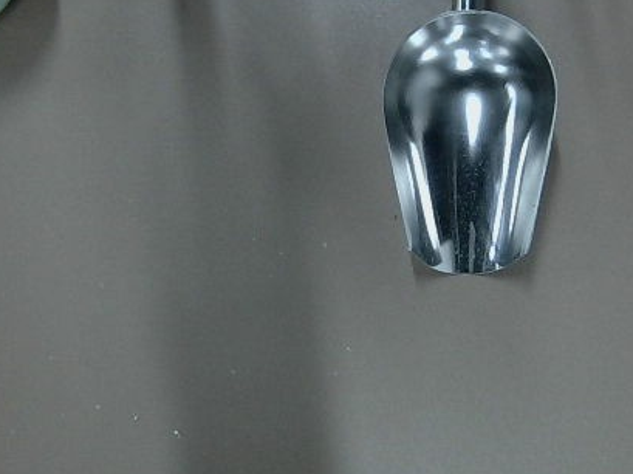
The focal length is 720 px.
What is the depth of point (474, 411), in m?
0.415
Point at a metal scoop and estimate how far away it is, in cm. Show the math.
Pixel: (471, 79)
Endpoints: (395, 58), (547, 58)
Apparent span = 547 - 395 = 152 px
True span ~ 8.4 cm
Distance = focal length * true span / apparent span = 720 * 8.4 / 152 = 39.8 cm
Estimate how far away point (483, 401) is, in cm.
41.5
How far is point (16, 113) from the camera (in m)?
0.458
